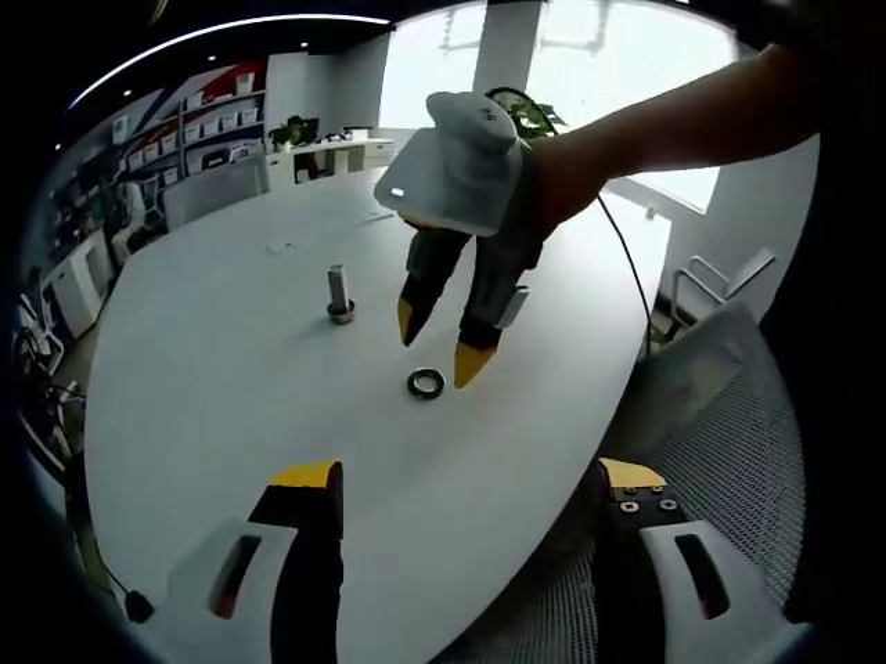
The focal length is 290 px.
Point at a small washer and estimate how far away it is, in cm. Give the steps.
Pixel: (420, 374)
Edge pixels: (407, 383), (443, 383)
Apparent size = 443 - 407 = 36 px
Real size: about 3.4 cm
Distance = focal length * real size / apparent size = 290 * 3.4 / 36 = 27.4 cm
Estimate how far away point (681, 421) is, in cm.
21.0
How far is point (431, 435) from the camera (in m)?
0.235
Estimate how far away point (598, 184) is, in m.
0.170
